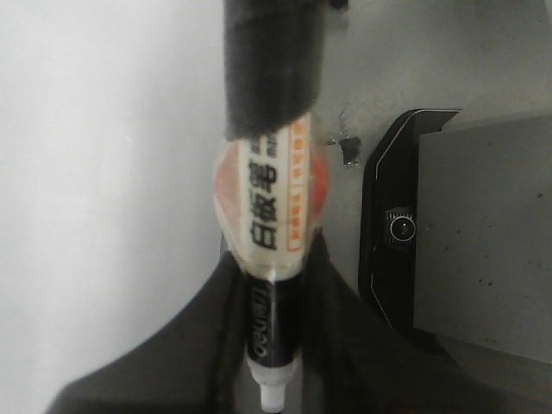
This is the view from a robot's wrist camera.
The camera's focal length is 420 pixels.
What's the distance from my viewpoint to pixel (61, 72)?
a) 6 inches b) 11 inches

b) 11 inches

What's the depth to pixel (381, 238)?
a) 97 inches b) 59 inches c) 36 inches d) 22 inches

c) 36 inches

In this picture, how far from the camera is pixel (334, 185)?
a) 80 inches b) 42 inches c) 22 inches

b) 42 inches

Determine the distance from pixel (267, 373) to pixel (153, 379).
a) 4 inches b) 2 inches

b) 2 inches

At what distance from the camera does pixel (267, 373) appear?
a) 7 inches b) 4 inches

b) 4 inches

